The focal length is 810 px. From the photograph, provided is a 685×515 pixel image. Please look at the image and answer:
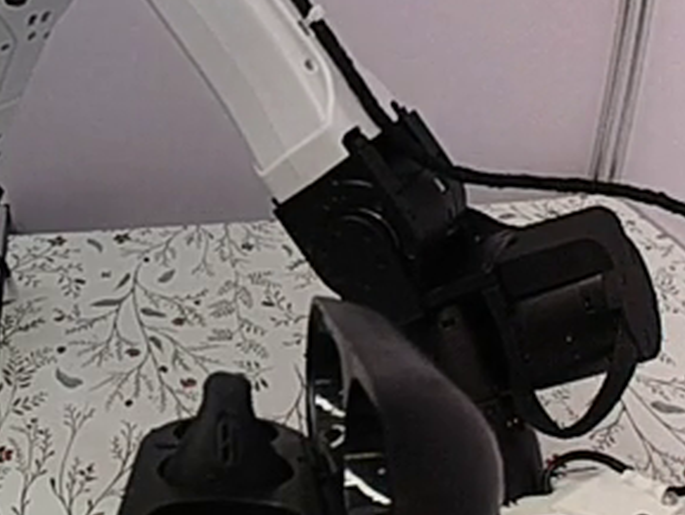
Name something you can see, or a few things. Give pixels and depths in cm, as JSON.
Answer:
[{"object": "small black nub", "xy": [226, 426], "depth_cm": 9.5}, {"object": "hinged lid", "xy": [415, 466], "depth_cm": 8.0}]

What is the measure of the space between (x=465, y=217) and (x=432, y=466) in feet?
0.937

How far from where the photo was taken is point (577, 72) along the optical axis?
37.20 inches

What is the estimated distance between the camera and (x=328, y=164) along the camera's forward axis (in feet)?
1.143

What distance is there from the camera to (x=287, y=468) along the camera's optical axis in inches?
3.68

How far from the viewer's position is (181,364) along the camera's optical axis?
609mm

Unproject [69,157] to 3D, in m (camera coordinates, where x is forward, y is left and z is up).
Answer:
(0.795, 0.280, 0.101)

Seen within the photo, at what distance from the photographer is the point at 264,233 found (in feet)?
2.657

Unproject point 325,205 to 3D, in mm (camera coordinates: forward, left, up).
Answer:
(353, 7, 23)

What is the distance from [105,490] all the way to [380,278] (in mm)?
252

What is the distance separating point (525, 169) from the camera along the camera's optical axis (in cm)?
98.8

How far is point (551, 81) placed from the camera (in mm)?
940

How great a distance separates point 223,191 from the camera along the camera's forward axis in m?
0.866

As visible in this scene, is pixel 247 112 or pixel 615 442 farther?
pixel 615 442

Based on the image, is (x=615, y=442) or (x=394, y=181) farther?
(x=615, y=442)

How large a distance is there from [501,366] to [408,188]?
8.9cm

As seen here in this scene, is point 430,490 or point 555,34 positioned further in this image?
point 555,34

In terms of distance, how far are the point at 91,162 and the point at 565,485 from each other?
60.9 centimetres
